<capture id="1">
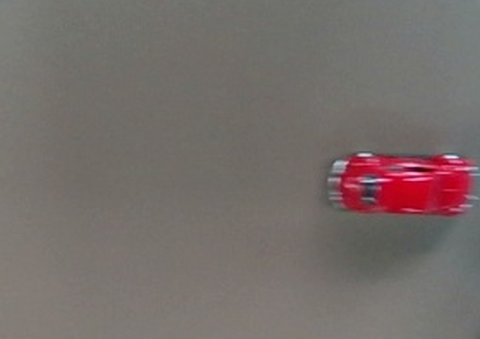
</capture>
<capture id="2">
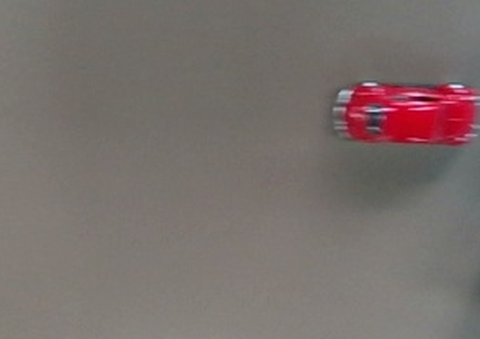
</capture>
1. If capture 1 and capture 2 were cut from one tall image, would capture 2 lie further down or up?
down
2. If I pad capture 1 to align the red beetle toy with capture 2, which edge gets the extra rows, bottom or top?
bottom
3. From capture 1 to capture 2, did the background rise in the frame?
yes
